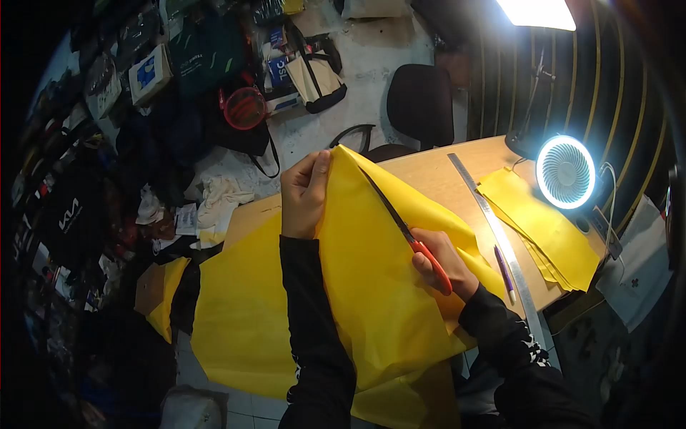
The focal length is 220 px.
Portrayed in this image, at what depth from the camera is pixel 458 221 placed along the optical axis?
14.50 inches

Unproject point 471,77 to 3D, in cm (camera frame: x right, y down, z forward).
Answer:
(72.9, -84.0, 93.9)

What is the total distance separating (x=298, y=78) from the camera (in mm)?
820

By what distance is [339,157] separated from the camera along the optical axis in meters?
0.252

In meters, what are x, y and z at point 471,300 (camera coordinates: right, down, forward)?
(0.180, 0.117, 0.270)

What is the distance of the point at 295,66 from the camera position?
0.782m

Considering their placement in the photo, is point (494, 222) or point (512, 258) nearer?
point (512, 258)

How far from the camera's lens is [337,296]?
0.309m

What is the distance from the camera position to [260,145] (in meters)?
1.161

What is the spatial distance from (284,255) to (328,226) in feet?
0.236

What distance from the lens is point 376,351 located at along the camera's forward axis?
11.84 inches

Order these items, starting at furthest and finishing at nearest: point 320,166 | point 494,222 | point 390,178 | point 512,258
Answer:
point 494,222, point 512,258, point 390,178, point 320,166

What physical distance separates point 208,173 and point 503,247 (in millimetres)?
1636

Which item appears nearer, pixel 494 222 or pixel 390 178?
pixel 390 178

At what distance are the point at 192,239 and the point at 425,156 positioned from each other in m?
1.562

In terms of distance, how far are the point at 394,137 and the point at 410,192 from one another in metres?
1.163

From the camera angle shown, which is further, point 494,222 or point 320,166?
point 494,222

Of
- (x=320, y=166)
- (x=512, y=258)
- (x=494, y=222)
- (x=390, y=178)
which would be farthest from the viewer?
(x=494, y=222)

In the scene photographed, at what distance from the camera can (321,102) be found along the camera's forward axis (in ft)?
3.108

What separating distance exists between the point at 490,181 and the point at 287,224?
0.540 m

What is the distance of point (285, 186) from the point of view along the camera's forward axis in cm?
25.9

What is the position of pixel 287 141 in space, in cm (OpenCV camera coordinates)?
(-37.3, -48.5, 126.4)

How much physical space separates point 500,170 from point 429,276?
49.1cm
